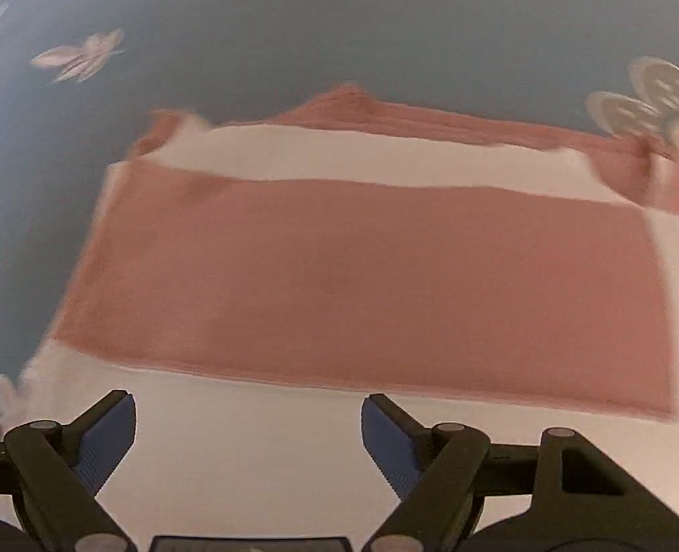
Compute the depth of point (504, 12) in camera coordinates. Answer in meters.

The camera is 0.368m from point (504, 12).

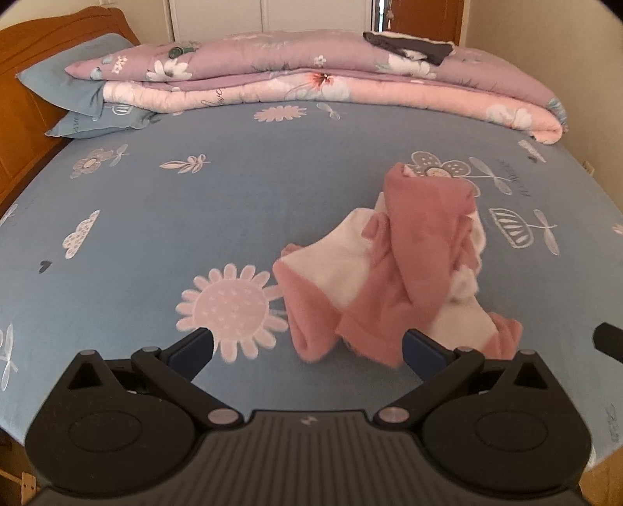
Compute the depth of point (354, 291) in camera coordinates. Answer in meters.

The camera is 0.342m from point (354, 291).

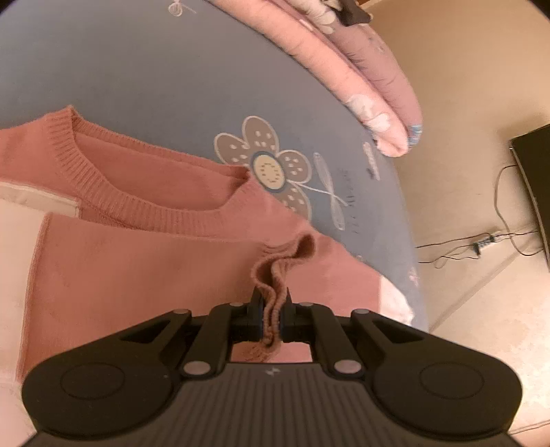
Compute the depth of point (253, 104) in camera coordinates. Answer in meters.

The camera is 0.356m from point (253, 104).

